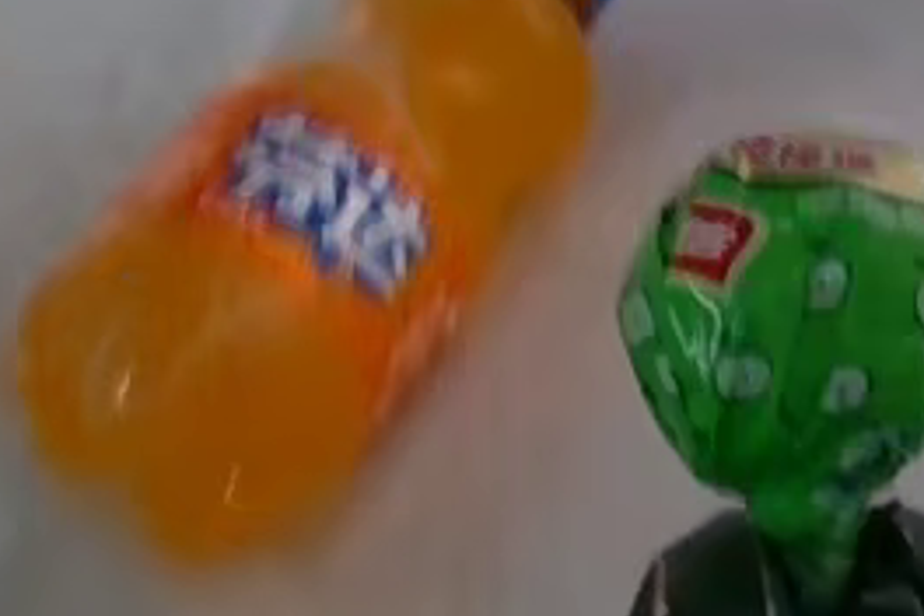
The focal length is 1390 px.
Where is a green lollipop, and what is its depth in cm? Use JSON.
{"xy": [813, 320], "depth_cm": 8.2}
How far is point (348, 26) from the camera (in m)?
0.244
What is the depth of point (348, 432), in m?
0.219
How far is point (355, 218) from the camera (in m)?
0.219
